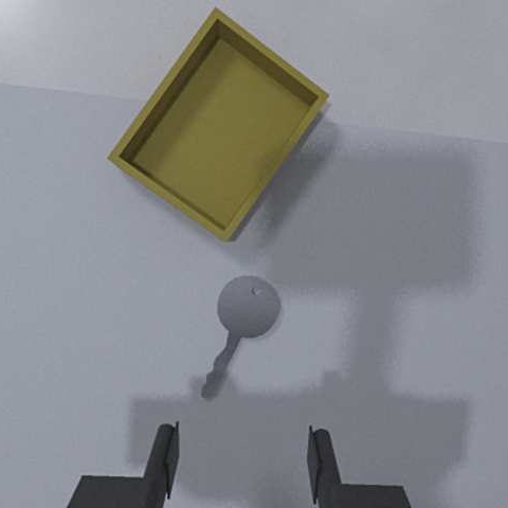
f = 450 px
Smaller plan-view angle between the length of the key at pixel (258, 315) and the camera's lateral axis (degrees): 72°
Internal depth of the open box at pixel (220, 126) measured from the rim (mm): 14mm
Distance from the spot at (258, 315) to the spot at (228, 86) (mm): 90mm
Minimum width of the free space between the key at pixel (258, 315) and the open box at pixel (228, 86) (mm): 15mm
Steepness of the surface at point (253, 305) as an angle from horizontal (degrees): 0°
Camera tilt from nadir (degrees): 7°
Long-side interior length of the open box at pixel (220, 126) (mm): 60mm
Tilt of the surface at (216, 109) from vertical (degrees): 90°
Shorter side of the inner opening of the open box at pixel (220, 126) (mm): 45mm
